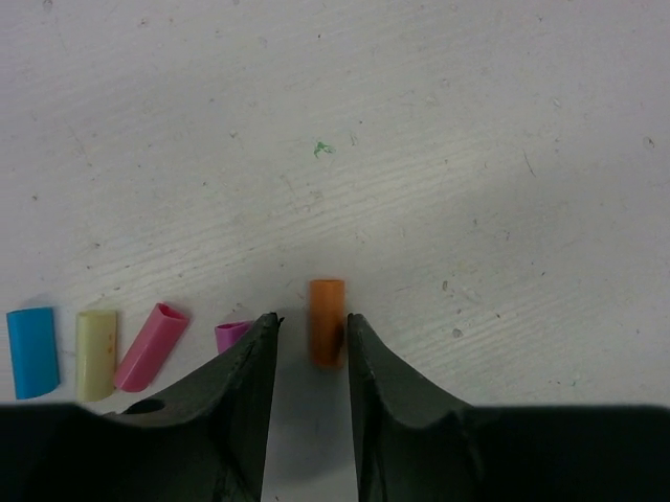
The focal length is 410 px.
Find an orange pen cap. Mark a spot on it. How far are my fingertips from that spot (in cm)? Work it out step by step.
Where the fingertips would meet: at (318, 321), depth ≈ 14.8 cm
Orange pen cap: at (327, 321), depth ≈ 14.7 cm
Forward = object depth - fingertip depth = 14.7 - 14.8 = -0.1 cm
Right of the fingertips ≈ 0.3 cm
Down from the fingertips ≈ 0.0 cm
Distance = sqrt(forward^2 + right^2 + down^2) = sqrt((-0.1)^2 + 0.3^2 + 0.0^2) = 0.3 cm
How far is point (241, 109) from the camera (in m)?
0.15
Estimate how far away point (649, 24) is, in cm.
16.1
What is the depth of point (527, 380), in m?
0.16
